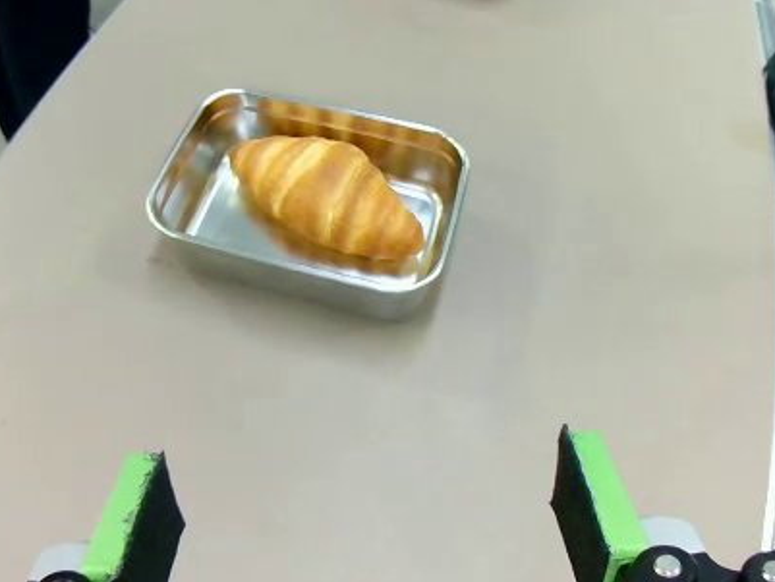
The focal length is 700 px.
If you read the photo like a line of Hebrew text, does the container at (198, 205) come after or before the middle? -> After
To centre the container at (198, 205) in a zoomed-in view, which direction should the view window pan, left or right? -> Left
